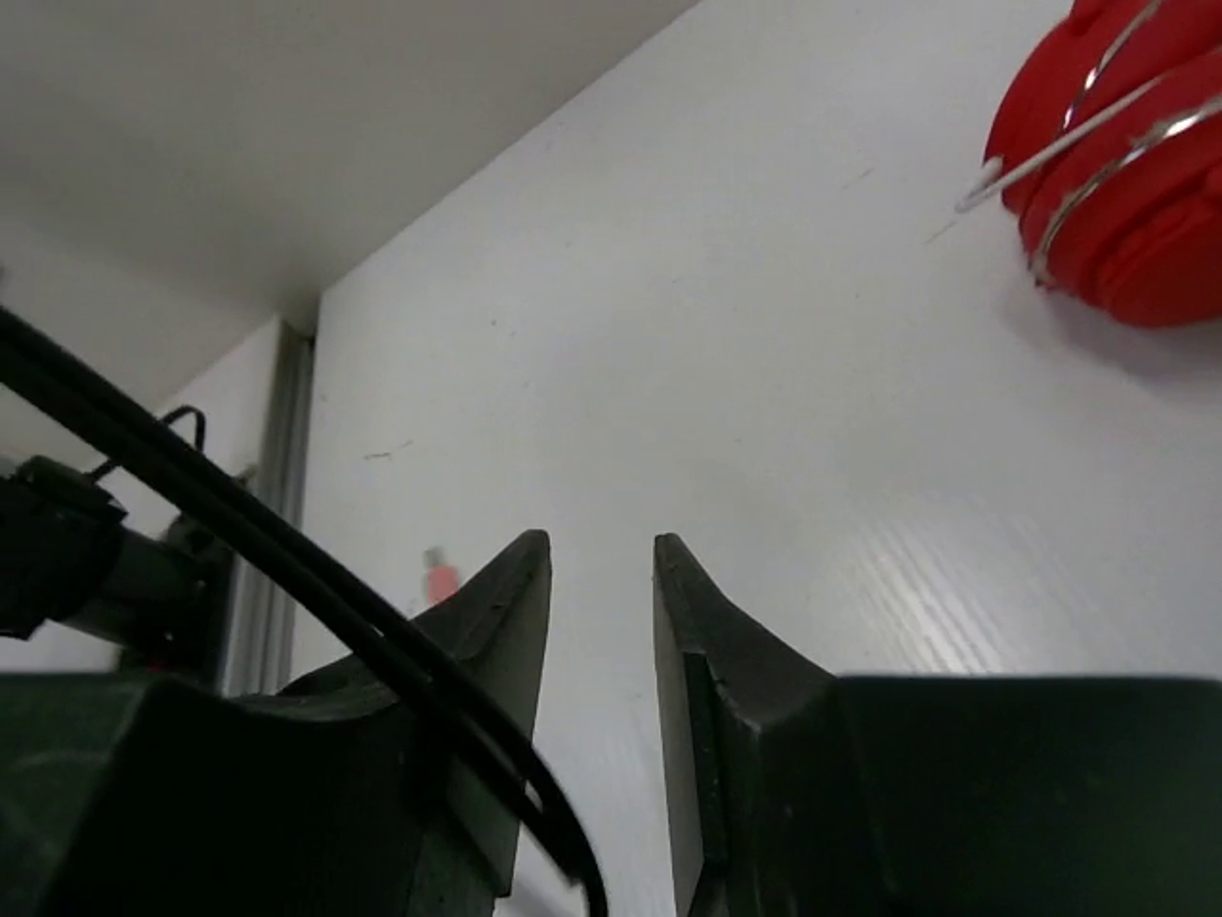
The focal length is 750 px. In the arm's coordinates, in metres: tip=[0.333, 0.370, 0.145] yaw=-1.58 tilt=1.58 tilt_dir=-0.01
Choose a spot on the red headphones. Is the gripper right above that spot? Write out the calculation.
Red headphones: at (1121, 211)
Where the gripper would land: (806, 741)
Gap right in the picture ≈ 0.129 m
Gap up in the picture ≈ 0.102 m
Picture right, in the arm's axes = (cos(yaw), sin(yaw)) = (cos(-1.58), sin(-1.58)) = (-0.009, -1.000)
Picture up, in the arm's axes = (-sin(yaw), cos(yaw)) = (1.000, -0.009)
Move = gap right × picture right + gap up × picture up = 0.129 × (-0.009, -1.000) + 0.102 × (1.000, -0.009) = (0.101, -0.130) m
New position = tip + move = (0.333, 0.370) + (0.101, -0.130) = (0.434, 0.240) m
Distance to move = √(0.101² + (-0.130)²) = 0.165 m
Lined up (within 0.02 m)? 0.165 ≥ 0.02, so no
